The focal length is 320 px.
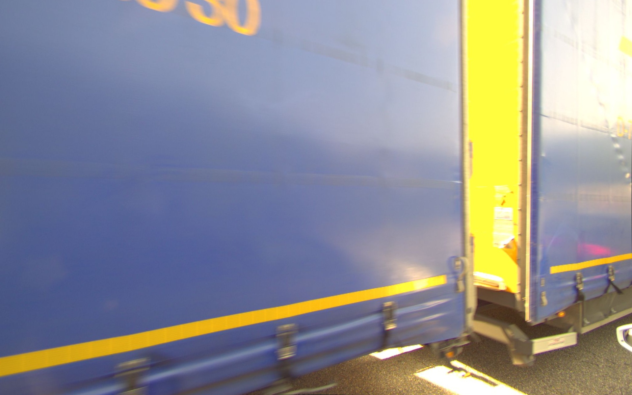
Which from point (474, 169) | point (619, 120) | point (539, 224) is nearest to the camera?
point (474, 169)

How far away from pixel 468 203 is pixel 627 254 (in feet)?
8.04

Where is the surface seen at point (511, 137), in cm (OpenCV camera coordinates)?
(179, -56, 301)

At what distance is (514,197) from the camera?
2.99 meters

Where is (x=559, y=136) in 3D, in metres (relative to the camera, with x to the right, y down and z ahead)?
(1.94, -0.49, 2.61)

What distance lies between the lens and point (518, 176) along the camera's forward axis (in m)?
2.95

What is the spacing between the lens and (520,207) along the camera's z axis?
2935mm

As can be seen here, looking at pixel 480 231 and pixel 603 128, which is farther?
pixel 603 128

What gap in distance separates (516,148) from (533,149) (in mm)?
134

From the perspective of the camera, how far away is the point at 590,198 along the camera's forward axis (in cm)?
282

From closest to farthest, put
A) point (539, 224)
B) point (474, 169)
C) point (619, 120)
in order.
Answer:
point (474, 169) → point (539, 224) → point (619, 120)

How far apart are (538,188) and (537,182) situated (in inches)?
3.0

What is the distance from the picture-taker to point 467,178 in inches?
83.1

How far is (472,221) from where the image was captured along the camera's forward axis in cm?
212

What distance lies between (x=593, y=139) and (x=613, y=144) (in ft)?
1.45

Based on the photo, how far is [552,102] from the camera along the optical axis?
2684 mm

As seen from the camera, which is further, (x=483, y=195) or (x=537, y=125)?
(x=537, y=125)

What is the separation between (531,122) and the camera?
9.43 ft

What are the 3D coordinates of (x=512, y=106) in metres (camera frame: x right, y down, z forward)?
(1.81, -0.84, 3.03)

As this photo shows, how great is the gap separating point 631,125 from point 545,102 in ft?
4.51

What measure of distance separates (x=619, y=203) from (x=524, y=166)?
48.3 inches

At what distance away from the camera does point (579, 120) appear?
2.74 meters
